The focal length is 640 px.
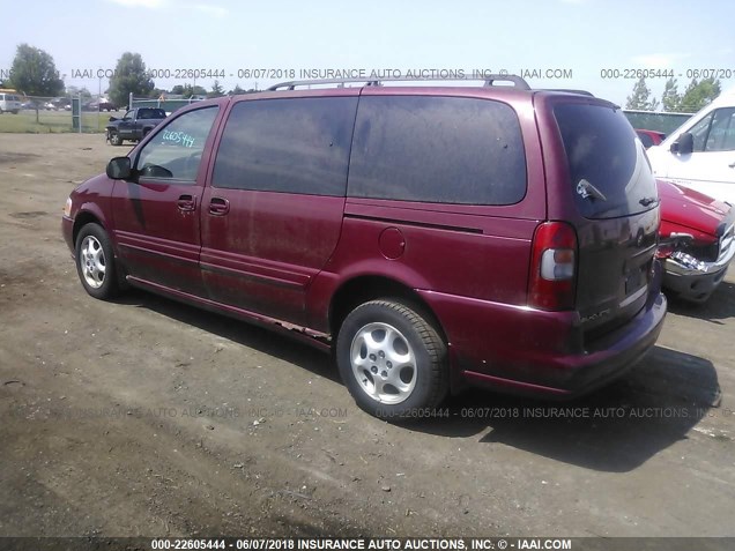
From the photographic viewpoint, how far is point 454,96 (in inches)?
139

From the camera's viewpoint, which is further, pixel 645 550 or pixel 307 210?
pixel 307 210

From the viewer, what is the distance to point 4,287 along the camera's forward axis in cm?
618

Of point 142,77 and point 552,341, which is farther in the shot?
point 142,77

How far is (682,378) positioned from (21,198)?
1099 cm

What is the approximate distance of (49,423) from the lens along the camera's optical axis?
3.64 meters

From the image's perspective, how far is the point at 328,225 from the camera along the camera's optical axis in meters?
3.90

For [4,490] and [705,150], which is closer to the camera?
[4,490]

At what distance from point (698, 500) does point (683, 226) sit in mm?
3326

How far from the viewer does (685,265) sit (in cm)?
570

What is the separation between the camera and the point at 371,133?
150 inches

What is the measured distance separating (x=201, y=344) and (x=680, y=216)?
434 cm

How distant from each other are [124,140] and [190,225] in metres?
25.5

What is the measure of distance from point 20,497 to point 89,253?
329cm

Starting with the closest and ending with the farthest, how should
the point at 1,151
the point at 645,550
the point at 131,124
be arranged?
the point at 645,550, the point at 1,151, the point at 131,124

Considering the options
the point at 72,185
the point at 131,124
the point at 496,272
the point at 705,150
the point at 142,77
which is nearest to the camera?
the point at 496,272

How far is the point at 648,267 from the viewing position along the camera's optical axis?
4.06 meters

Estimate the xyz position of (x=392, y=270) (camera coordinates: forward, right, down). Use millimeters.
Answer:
(3611, 140, -26)

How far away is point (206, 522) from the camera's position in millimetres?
2837

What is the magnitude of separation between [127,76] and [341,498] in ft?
214

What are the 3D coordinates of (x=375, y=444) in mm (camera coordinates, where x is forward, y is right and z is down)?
(3579, 42, 940)

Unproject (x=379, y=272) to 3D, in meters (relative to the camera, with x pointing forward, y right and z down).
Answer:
(3.66, 0.07, -0.02)

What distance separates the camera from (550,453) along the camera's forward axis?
11.6ft
